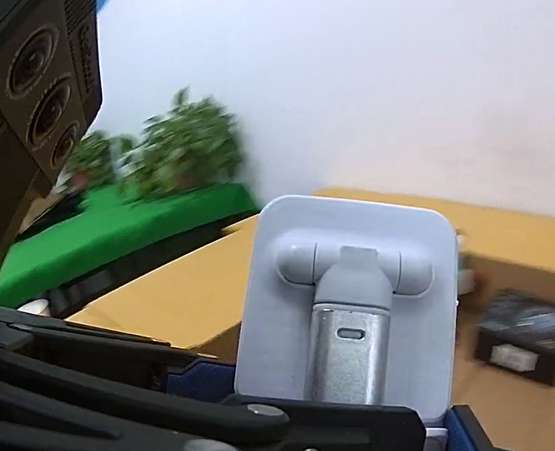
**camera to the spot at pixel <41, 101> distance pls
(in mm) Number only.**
95

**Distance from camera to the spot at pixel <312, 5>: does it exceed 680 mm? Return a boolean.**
True

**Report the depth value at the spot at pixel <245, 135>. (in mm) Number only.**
1396

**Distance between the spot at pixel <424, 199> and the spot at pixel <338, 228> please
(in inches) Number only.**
37.1

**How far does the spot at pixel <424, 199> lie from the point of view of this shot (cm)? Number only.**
98.6

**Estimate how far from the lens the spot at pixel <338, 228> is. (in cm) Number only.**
11.4

